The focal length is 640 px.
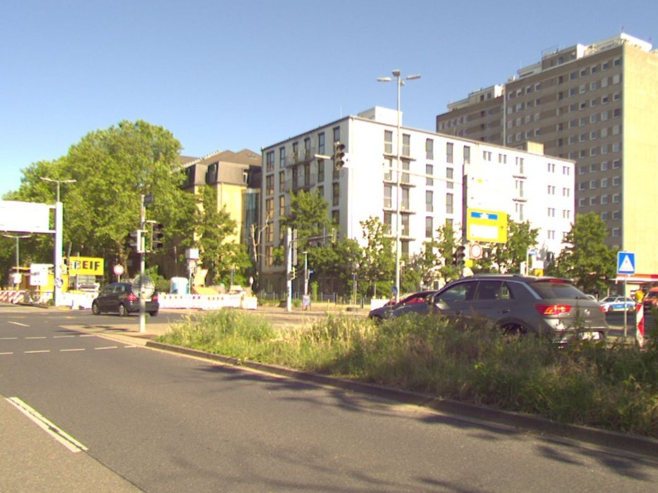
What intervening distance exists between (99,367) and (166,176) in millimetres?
63515

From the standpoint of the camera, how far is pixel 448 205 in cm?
7098

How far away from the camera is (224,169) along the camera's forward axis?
79.5 meters

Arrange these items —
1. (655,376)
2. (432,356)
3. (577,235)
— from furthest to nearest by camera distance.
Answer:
(577,235) → (432,356) → (655,376)

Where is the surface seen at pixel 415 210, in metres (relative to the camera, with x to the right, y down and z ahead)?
(9.20, -3.73, 68.27)

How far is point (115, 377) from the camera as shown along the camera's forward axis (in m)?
10.3

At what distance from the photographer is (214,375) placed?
10.4 meters

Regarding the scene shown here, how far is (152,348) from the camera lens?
1409 cm

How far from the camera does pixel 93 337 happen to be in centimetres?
1964

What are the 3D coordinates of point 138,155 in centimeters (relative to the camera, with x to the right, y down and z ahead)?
(-2188, -1019, 7394)

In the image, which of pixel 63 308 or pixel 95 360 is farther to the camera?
pixel 63 308

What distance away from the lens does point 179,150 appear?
76633 mm

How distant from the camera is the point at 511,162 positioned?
254 ft

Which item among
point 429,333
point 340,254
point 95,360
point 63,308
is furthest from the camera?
point 340,254

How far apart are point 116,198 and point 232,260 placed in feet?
51.6

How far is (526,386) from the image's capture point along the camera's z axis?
21.7 feet

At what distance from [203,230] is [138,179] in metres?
10.5

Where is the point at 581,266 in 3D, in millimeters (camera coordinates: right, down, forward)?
(28618, 2133, 72409)

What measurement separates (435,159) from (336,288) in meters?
17.9

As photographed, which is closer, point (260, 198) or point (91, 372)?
point (91, 372)

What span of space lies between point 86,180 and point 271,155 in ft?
72.5

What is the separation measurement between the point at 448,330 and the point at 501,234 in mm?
17242

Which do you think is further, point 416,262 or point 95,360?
point 416,262
